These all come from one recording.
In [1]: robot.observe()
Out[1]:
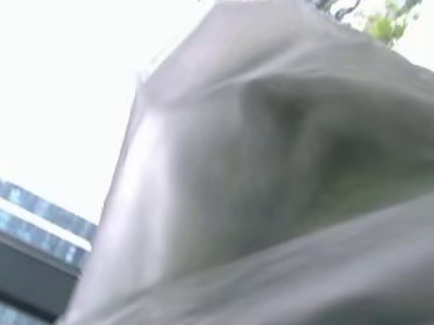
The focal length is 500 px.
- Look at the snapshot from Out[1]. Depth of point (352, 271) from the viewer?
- 8.7 cm
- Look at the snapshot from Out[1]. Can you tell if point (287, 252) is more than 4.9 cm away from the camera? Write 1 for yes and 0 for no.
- 1
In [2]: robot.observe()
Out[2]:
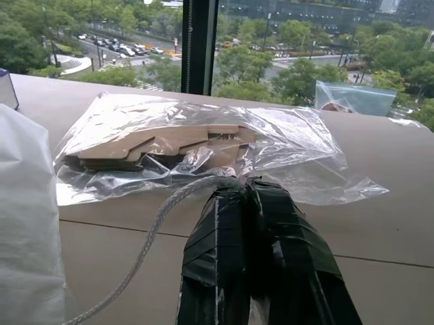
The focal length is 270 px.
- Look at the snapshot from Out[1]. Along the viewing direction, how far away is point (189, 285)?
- 10.1 cm
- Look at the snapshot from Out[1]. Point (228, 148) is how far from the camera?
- 11.7 cm
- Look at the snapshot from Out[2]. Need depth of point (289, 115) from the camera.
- 38.8 cm
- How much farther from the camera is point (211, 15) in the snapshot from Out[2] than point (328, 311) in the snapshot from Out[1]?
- 68.6 cm
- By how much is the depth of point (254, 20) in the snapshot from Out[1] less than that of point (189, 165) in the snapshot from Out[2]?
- 13.2 cm
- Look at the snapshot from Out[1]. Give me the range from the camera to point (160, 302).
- 10.0 cm
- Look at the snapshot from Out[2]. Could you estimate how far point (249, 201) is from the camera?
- 8.0 cm
